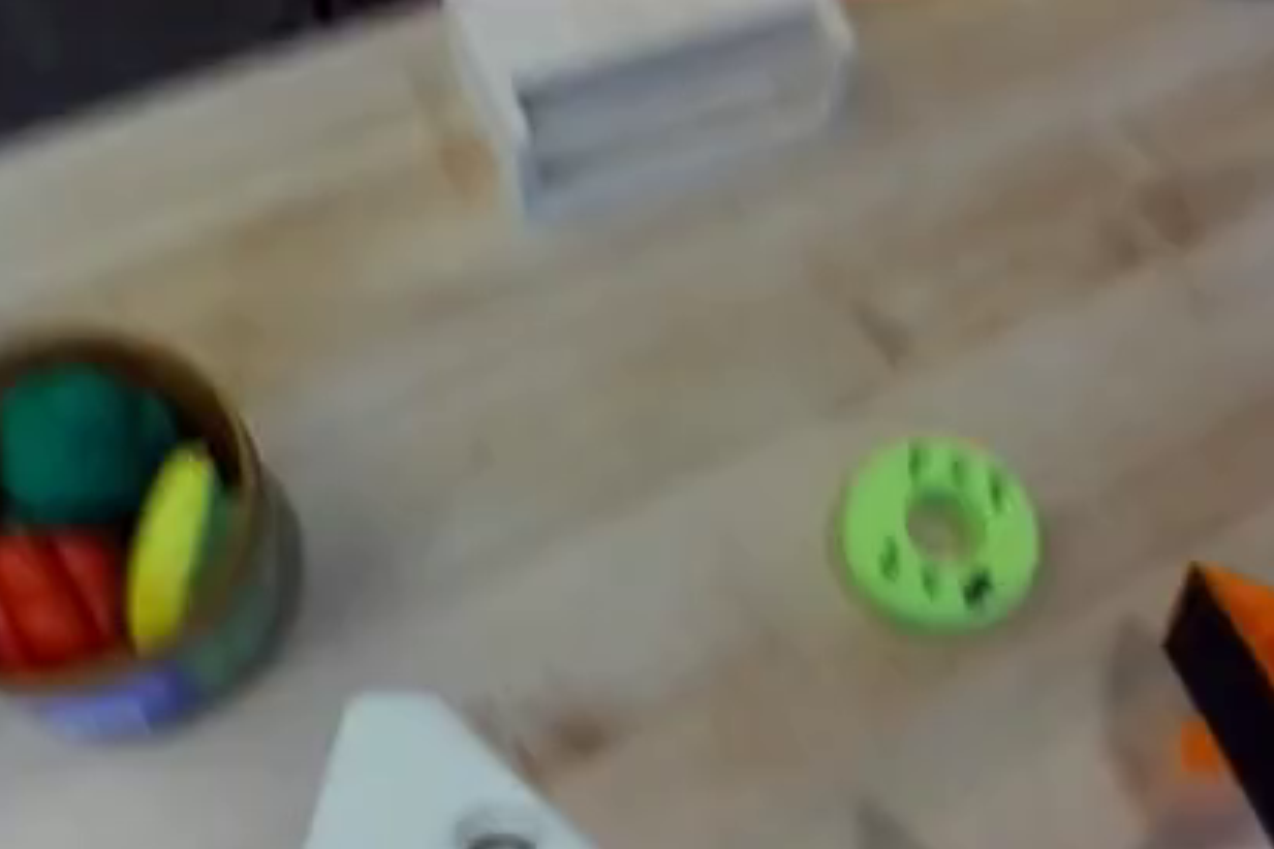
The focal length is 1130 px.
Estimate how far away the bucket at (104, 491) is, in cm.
41.4
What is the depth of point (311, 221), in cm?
57.4
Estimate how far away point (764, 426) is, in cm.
54.7
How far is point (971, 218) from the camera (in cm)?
60.0
